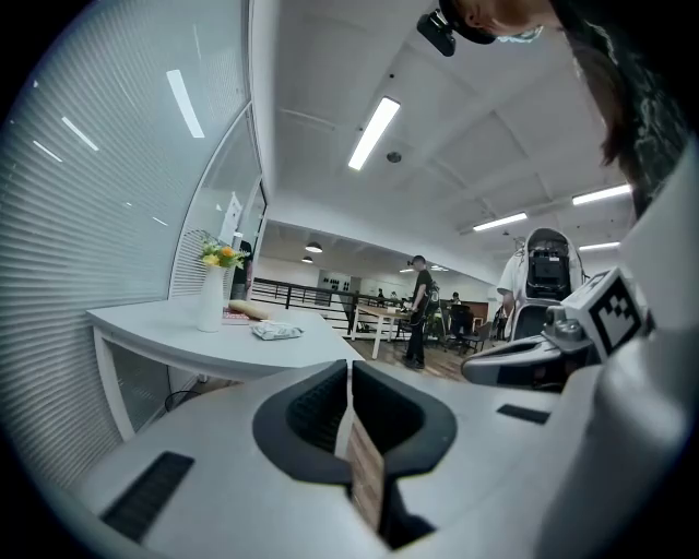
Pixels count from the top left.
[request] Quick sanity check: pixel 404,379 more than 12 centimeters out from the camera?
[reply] no
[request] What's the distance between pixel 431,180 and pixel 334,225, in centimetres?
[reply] 244 centimeters
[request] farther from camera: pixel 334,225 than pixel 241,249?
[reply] yes
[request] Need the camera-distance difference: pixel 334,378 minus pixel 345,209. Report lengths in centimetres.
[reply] -329 centimeters
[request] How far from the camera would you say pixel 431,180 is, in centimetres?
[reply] 317 centimeters
